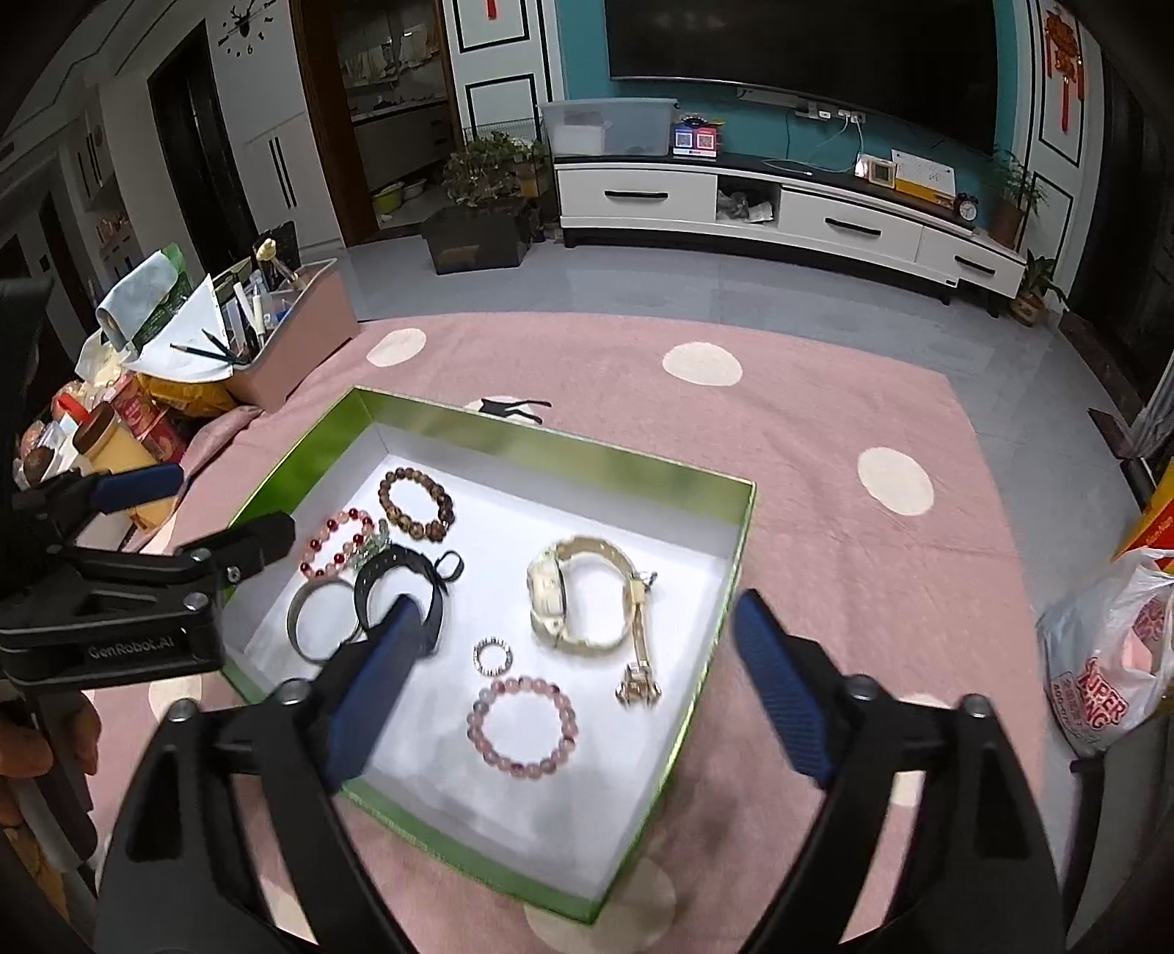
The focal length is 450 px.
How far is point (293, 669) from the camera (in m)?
0.227
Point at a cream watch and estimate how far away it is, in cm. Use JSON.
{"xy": [544, 574], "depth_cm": 22.1}
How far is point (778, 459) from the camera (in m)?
0.311
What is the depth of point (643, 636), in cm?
21.8
